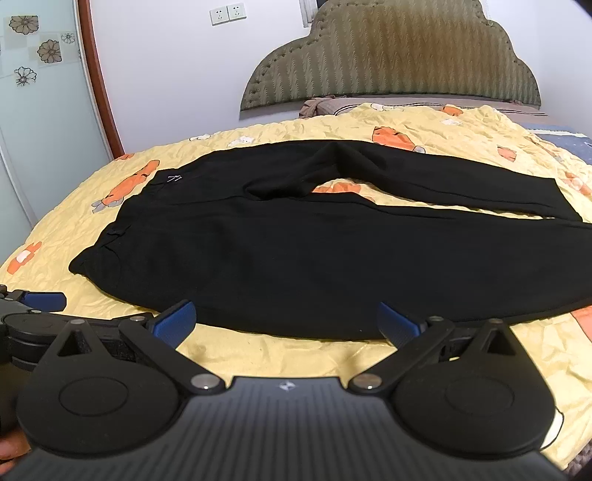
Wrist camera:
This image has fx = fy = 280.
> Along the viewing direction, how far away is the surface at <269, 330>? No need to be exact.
192 mm.
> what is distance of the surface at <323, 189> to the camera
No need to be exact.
375 mm.
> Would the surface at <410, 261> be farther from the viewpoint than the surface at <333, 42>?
No.
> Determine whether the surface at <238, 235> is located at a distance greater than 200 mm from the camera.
Yes.
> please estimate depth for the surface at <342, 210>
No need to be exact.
285 mm.
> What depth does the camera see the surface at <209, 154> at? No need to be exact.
513 mm.
